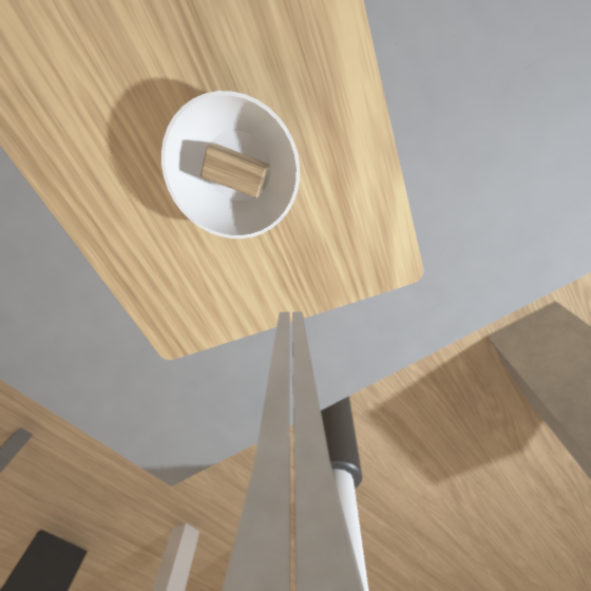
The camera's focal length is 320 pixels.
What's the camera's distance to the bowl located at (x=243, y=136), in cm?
29.4 centimetres.
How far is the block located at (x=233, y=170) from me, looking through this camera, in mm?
277 millimetres.
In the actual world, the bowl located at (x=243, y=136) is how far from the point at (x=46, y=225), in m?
0.236 metres.
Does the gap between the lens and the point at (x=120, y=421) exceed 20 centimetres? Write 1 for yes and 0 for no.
1
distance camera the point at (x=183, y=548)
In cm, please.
218.2 centimetres.
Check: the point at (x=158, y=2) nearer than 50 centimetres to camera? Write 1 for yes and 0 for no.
1
